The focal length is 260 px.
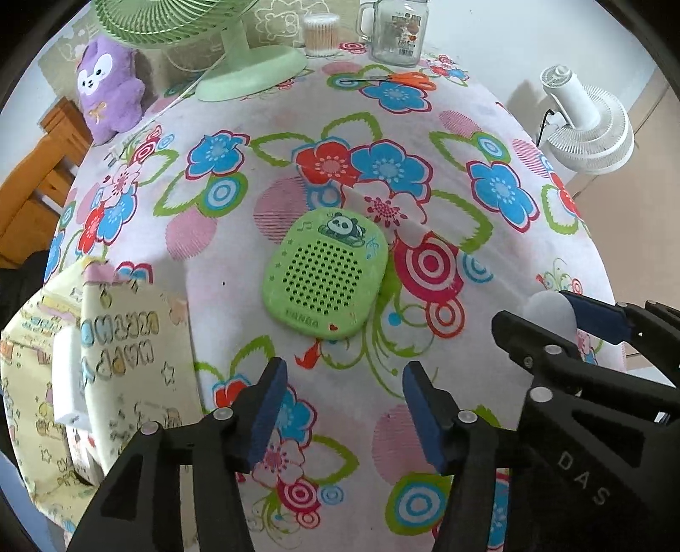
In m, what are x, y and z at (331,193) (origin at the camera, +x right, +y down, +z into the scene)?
(-0.009, -0.082, 0.196)

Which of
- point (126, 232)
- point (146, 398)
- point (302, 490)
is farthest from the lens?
point (126, 232)

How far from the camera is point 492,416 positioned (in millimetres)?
149

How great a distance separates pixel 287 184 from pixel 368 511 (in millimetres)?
257

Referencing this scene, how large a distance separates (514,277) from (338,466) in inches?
7.54

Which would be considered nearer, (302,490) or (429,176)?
(302,490)

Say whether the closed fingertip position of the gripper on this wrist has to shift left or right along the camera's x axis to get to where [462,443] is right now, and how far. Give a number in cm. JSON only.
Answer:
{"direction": "right", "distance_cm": 3.7}

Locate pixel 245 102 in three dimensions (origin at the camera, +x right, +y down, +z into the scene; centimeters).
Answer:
(-12.3, -24.4, 24.4)

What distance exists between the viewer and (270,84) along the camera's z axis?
0.252 m

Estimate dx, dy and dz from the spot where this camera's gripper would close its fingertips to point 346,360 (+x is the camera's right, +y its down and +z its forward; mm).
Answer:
(3, 6, 32)

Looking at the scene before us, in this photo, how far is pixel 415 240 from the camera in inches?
7.30

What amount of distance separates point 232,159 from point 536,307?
26.9cm

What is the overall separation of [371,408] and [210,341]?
0.118 metres

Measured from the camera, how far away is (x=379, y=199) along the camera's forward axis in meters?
0.195

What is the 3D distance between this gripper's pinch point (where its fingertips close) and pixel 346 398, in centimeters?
3.9

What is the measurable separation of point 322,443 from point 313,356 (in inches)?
2.30

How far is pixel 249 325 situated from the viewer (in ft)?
0.552

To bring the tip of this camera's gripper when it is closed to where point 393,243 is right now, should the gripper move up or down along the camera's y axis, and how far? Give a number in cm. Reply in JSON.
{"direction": "up", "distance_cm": 7.4}

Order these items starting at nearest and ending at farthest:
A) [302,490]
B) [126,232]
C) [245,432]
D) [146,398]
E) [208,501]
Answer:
[208,501]
[245,432]
[146,398]
[302,490]
[126,232]

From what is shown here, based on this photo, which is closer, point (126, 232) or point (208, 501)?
point (208, 501)

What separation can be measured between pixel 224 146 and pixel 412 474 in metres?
0.333

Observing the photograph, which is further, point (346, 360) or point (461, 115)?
point (461, 115)

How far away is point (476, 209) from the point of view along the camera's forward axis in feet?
0.639

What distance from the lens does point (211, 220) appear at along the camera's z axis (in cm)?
19.2

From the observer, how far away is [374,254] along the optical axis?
0.573 ft

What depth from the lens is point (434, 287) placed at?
17.5 centimetres

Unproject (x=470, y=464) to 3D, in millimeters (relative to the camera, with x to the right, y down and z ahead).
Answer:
(34, 44, 52)
